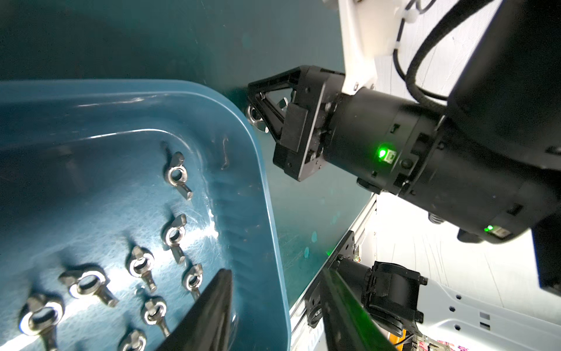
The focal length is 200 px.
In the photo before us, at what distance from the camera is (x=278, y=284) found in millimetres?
163

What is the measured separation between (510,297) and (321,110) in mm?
716

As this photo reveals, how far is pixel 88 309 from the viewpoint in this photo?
119 mm

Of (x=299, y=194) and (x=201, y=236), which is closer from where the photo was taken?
(x=201, y=236)

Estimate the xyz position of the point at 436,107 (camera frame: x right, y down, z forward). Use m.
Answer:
(0.094, -0.036, 0.116)

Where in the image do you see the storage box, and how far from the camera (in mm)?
(249, 182), 145 mm

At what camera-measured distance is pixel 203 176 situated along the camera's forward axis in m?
0.166

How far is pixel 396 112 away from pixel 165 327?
0.221 m

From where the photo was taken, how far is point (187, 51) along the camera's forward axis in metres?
0.152

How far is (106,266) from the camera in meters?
0.124

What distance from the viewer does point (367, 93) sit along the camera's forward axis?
5.30 inches

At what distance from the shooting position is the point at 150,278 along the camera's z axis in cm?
14.3

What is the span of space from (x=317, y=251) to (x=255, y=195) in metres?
0.237

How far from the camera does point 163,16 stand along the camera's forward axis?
0.139 m

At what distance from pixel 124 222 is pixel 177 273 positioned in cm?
5.7

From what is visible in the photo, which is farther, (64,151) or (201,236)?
(201,236)

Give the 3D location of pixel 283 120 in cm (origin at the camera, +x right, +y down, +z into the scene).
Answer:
(0.4, -4.2, 17.5)

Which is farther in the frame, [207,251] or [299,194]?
[299,194]
